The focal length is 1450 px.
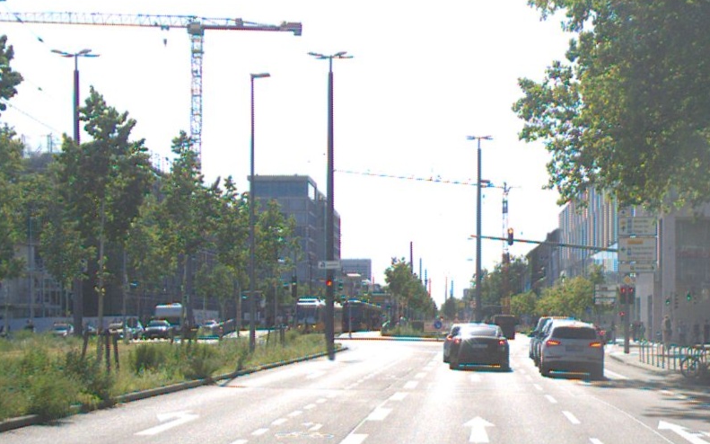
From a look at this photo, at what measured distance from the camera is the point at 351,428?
19.4 m

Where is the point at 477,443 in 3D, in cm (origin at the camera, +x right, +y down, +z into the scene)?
(146, 254, 1728)

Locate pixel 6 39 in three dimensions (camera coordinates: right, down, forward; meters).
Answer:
(-4.80, -2.38, 20.86)

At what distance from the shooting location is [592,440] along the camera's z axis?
704 inches

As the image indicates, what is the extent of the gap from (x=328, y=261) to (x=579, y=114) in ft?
105

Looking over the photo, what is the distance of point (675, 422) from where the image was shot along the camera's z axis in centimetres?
2102

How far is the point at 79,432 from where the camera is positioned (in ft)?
60.3

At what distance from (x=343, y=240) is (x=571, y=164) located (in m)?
25.1

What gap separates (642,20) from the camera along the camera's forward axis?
40120 millimetres

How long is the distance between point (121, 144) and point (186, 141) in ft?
34.1

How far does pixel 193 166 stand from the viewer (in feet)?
132

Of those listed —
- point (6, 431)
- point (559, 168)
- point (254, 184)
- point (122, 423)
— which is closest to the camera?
point (6, 431)

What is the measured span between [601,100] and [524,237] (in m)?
30.7

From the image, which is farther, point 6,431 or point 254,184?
point 254,184

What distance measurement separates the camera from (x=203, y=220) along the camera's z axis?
131 ft

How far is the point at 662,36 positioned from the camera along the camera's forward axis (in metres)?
32.1

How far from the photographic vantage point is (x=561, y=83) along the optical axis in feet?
174

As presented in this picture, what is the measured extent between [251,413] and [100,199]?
9.91 m

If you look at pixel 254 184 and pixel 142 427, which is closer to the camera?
pixel 142 427

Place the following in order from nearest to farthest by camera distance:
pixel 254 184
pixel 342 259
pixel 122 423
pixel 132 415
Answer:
pixel 122 423, pixel 132 415, pixel 254 184, pixel 342 259

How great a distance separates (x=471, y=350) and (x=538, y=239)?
2852 centimetres

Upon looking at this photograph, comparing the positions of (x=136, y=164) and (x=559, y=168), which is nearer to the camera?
(x=136, y=164)

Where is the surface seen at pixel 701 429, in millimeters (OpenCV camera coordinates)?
(4898, 2782, 20093)
